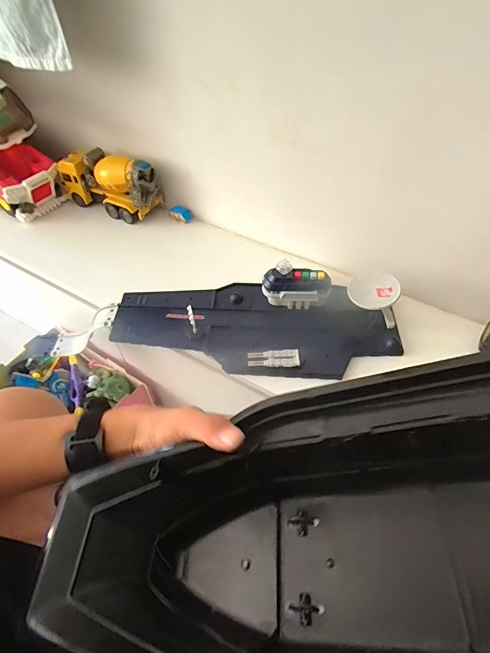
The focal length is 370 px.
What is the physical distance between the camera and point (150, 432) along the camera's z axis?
30.8 cm

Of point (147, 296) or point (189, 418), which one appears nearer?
point (189, 418)

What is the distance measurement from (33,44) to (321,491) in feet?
2.58

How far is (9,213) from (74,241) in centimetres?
19.3

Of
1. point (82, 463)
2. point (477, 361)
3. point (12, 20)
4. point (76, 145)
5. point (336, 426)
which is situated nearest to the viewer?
point (477, 361)

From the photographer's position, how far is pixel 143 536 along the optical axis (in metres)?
0.30

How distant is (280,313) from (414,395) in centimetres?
51.0

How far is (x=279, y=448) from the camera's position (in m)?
0.27

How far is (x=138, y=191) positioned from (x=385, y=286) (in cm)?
56.1

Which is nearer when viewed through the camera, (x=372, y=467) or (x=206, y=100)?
(x=372, y=467)

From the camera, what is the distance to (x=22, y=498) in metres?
0.37

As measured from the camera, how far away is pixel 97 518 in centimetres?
30.5

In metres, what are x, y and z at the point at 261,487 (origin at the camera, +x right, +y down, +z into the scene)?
(0.013, 0.130, 0.301)

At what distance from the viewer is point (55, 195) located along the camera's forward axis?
0.89 metres

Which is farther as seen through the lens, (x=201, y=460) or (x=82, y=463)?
(x=82, y=463)

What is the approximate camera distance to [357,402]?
9.71 inches

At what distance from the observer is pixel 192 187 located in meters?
0.94

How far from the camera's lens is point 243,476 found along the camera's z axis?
0.969 feet

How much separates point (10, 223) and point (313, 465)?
3.406 ft

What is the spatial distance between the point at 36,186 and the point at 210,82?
47.4 cm

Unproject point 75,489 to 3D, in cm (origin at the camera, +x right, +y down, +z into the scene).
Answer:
(-14.3, 13.8, 31.5)

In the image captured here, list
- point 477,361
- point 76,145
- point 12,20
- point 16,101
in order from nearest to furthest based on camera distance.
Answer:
point 477,361 → point 12,20 → point 16,101 → point 76,145

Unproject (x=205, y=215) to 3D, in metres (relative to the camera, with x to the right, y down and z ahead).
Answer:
(-0.106, -0.298, 1.001)
